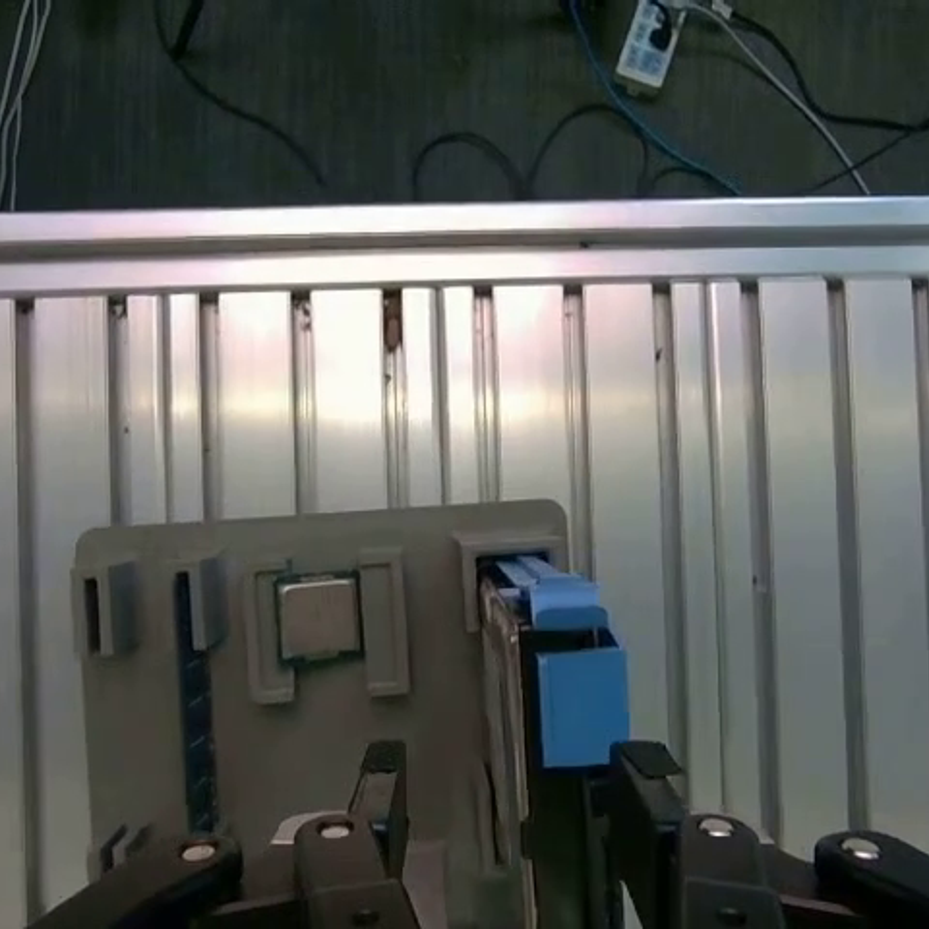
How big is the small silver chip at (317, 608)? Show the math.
Actual size ~ 3.4 cm
Opposite edges: (316, 575), (320, 658)
Size in pixels = sqrt((320 - 316)**2 + (658 - 575)**2) = 83 px
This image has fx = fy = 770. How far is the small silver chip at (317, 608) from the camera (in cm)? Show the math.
Depth = focal length * actual size / size in pixels = 770 * 3.4 / 83 = 31.5 cm
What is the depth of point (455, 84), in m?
1.19
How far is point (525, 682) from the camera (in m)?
0.18
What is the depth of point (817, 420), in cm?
34.3
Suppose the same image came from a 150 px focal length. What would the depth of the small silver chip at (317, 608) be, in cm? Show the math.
Depth = focal length * actual size / size in pixels = 150 * 3.4 / 83 = 6.1 cm
